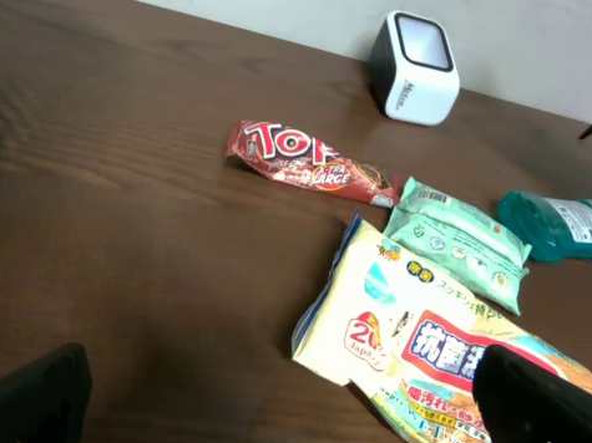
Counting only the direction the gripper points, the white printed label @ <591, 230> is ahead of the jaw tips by 11 inches.
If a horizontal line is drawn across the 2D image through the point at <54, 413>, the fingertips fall above it.
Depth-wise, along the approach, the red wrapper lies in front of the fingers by 10 inches.
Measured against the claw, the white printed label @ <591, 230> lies right.
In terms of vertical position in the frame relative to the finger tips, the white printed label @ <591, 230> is further up.
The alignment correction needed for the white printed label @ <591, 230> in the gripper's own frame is 12 inches right and 4 inches down.
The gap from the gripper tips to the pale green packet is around 11 inches.
